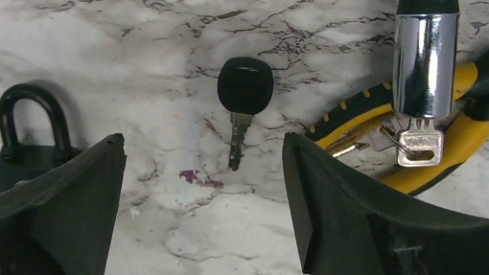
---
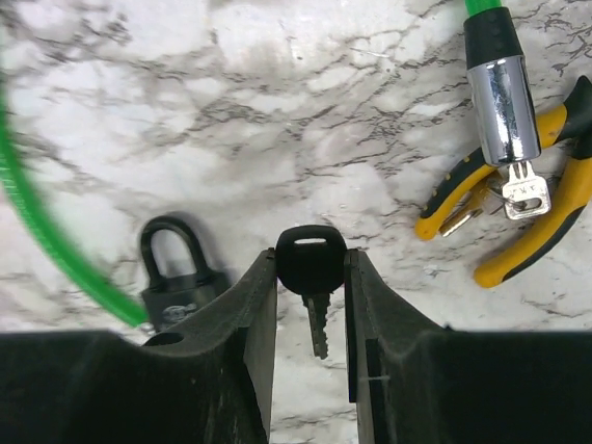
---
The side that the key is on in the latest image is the right.
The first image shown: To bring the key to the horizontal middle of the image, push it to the left.
